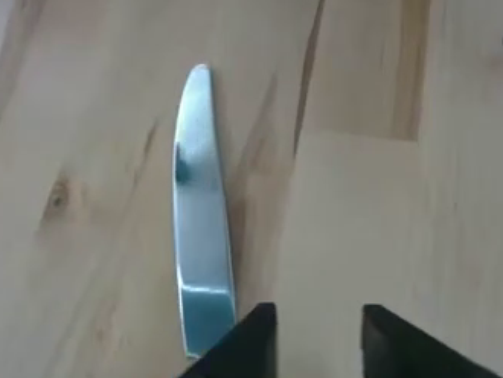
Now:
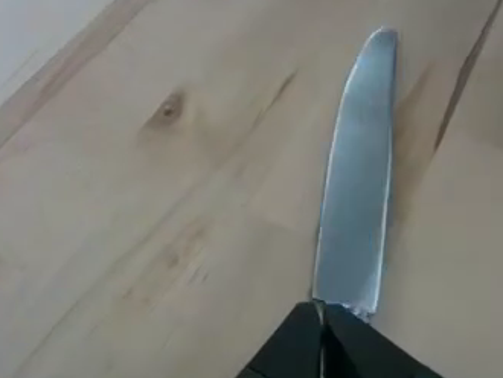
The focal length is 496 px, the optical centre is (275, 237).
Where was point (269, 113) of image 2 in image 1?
[143, 170]
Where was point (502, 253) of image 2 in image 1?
[370, 234]
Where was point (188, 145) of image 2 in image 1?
[83, 226]
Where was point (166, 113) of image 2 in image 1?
[56, 203]
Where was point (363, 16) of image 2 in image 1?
[204, 39]
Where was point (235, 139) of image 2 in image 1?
[121, 206]
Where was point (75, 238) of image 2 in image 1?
[16, 341]
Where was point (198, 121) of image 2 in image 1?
[85, 199]
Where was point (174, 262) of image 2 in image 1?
[101, 335]
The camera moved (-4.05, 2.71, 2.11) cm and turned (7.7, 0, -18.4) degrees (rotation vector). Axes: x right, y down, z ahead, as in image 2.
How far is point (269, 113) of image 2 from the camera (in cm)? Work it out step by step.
Same point in image 1: (143, 170)
Lens distortion: small
Corrected for the turn = (143, 170) rotated by (-7.7, 0, 18.4) degrees = (162, 198)
Disparity in x = 162 - 269 = -107 px
Pixels from centre = 162 - 275 = -113 px
Depth = (focal length * move right - pixels from centre * move ahead) / disparity = (496 * (-4.05) - (-113) * 2.11) / (-107) = (-2008.8 - (-238.43)) / (-107) = -1770.37 / (-107) = 16.5 cm
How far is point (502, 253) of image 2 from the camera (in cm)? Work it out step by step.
Same point in image 1: (370, 234)
Lens distortion: small
Corrected for the turn = (370, 234) rotated by (-7.7, 0, 18.4) degrees = (356, 331)
Disparity in x = 356 - 502 = -146 px
Pixels from centre = 356 - 275 = 81 px
Depth = (focal length * move right - pixels from centre * move ahead) / disparity = (496 * (-4.05) - 81 * 2.11) / (-146) = (-2008.8 - 170.91) / (-146) = -2179.71 / (-146) = 14.9 cm
